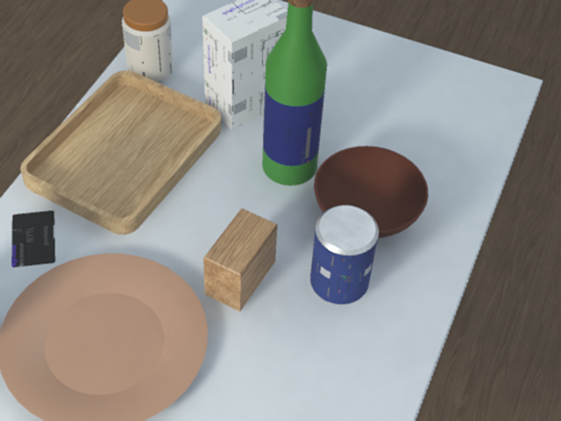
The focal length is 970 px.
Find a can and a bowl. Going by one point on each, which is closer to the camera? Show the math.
Can: pixel (343, 254), depth ≈ 110.6 cm
Bowl: pixel (373, 186), depth ≈ 130.7 cm
Comparison: 110.6 < 130.7
Closer: can
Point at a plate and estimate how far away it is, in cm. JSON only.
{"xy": [102, 340], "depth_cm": 113.9}
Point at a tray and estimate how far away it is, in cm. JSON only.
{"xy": [122, 151], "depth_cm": 133.3}
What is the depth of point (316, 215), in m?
1.278
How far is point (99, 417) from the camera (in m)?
1.067
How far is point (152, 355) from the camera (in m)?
1.129
